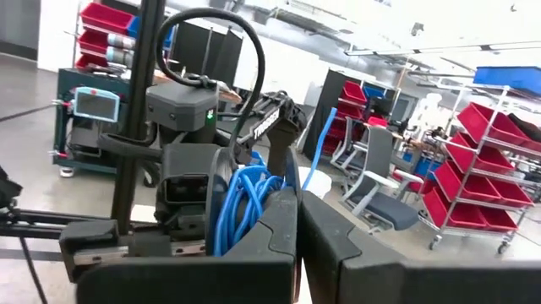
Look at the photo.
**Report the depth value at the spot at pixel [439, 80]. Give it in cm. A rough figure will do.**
553 cm from the camera.

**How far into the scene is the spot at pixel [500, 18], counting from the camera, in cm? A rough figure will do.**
Around 392 cm.

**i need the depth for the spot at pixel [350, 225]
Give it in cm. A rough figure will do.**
7 cm or so.

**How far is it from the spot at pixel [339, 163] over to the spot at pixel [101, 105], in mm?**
I get 2864 mm.

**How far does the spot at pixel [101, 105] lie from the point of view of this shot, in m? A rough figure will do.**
About 2.07 m from the camera.

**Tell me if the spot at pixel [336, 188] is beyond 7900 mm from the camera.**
Nope.

